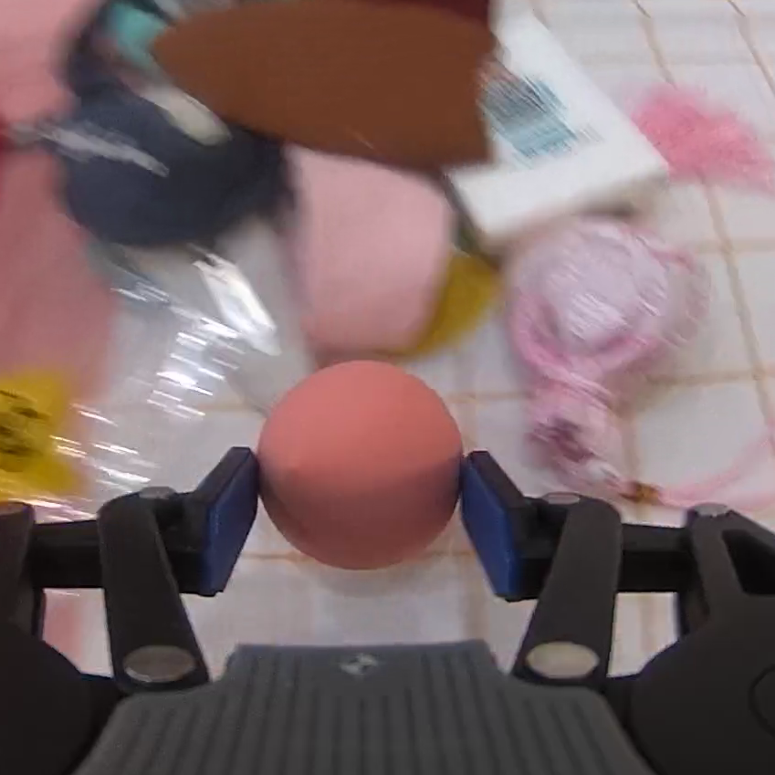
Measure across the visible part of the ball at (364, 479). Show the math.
Real span ≈ 4.1 cm
Endpoints: (333, 365), (388, 566)
Apparent span = √((388 - 333)² + (566 - 365)²) = 208 px
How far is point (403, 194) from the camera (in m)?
0.211
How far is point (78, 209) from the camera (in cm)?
21.9
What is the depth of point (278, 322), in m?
0.222
